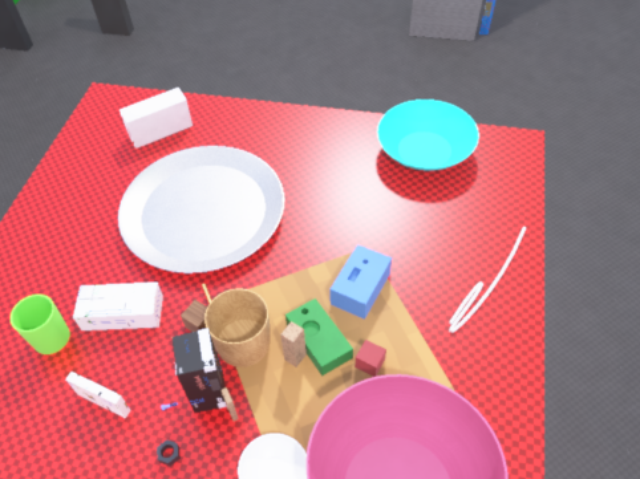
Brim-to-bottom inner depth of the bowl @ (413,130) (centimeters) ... 3.9
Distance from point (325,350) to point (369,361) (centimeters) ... 5.8
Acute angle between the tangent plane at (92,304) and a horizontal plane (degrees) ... 0
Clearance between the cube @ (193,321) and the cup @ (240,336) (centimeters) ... 1.4
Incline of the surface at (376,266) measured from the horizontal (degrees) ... 1
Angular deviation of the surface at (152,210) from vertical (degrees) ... 90
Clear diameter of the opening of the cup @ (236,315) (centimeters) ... 7.9
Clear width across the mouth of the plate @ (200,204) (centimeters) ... 26.3
